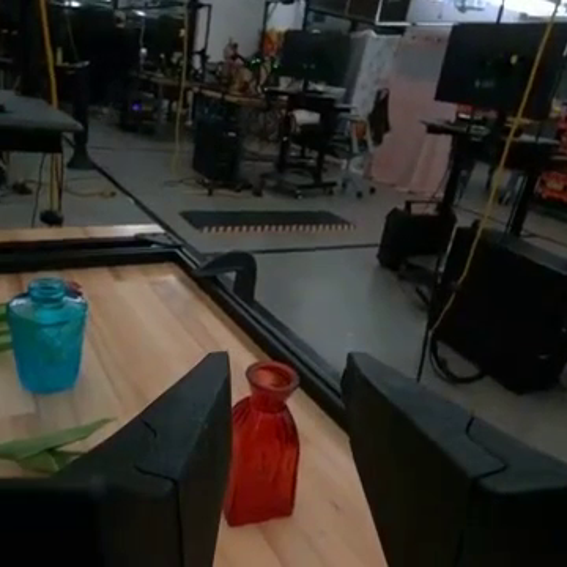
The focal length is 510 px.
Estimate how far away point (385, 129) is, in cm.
525.7
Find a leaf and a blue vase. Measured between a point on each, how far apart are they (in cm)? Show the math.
Leaf: at (16, 449), depth ~ 39.0 cm
Blue vase: at (48, 309), depth ~ 44.1 cm
Offset in the image plane ~ 10.5 cm
Depth offset = 44.1 - 39.0 = 5.1 cm
Distance = sqrt(offset in the image plane**2 + depth offset**2) = sqrt(10.5**2 + 5.1**2) = 11.7 cm
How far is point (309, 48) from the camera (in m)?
4.620
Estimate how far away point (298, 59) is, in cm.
464.9
